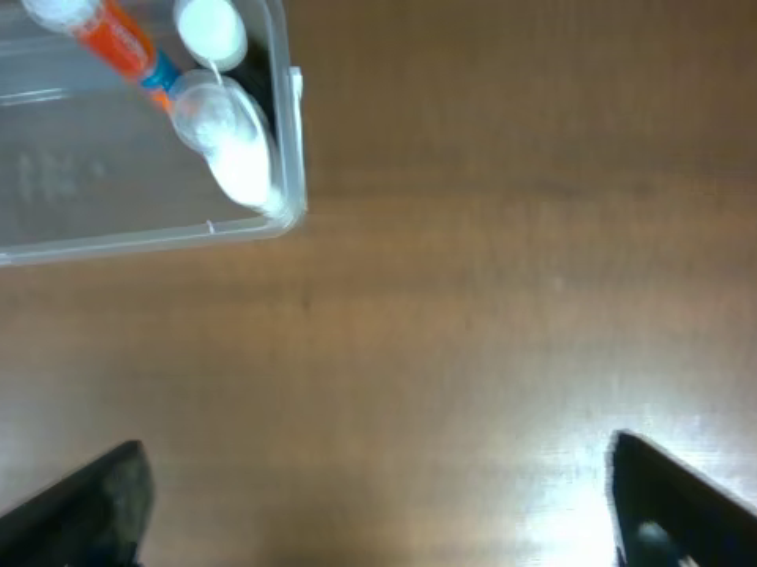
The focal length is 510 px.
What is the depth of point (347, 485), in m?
0.371
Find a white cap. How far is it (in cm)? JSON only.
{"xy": [208, 25], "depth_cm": 24.5}
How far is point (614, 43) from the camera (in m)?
0.346
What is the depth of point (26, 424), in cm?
38.4
